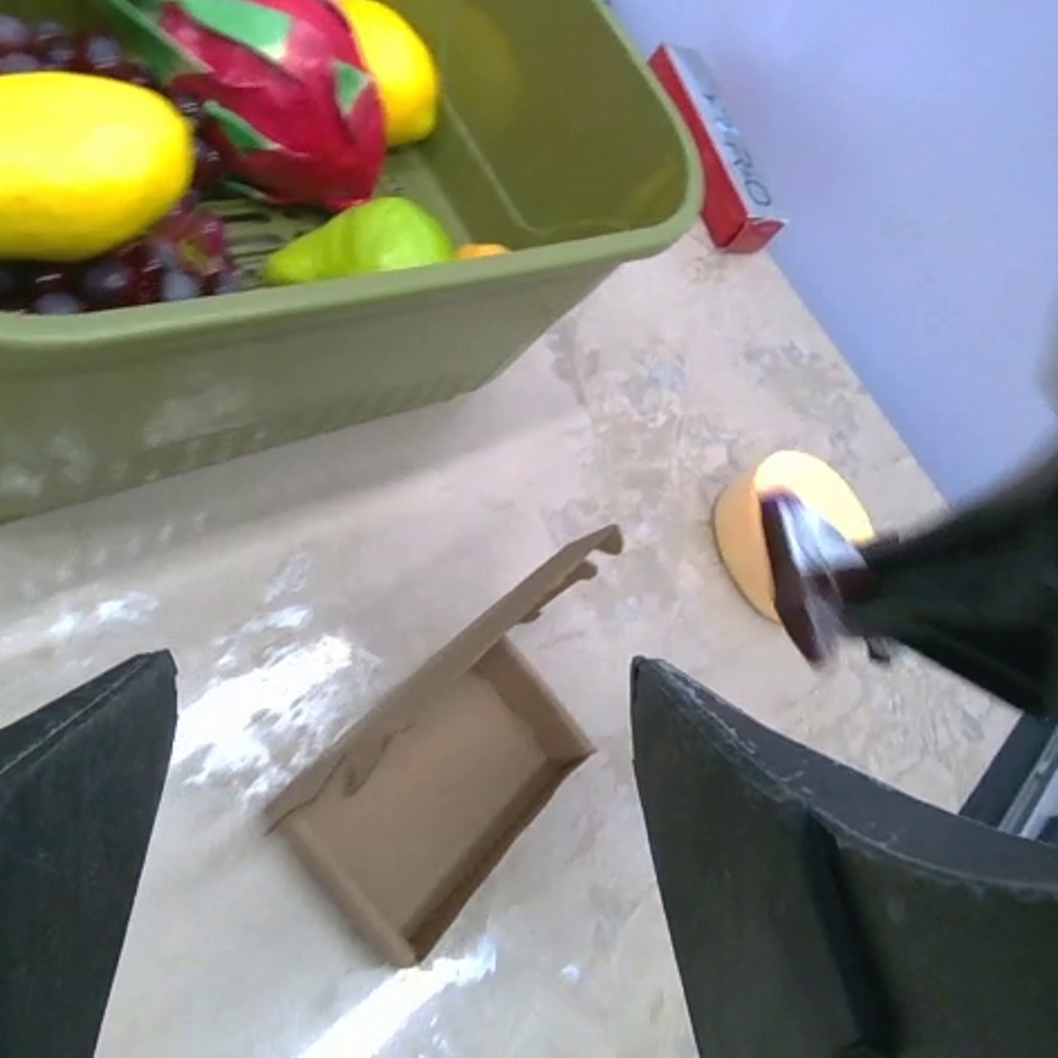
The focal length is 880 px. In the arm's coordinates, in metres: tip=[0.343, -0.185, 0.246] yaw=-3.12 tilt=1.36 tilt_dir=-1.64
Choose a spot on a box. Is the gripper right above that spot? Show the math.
Box: pixel (404, 817)
Spot straight below the gripper: (159, 856)
Gap right in the picture ~ 0.102 m
Gap up in the picture ~ 0.024 m
Picture right, in the arm's axes = (cos(yaw), sin(yaw)) = (cos(-3.12), sin(-3.12)) = (-1.000, -0.022)
Picture up, in the arm's axes = (-sin(yaw), cos(yaw)) = (0.022, -1.000)
Move = gap right * picture right + gap up * picture up = 0.102 * (-1.000, -0.022) + 0.024 * (0.022, -1.000) = (-0.101, -0.026) m
Target = tip + move = (0.343, -0.185) + (-0.101, -0.026) = (0.242, -0.211) m
Distance to move = sqrt((-0.101)**2 + (-0.026)**2) = 0.104 m
Lined up (within 0.02 m)? 0.104 >= 0.02, so no
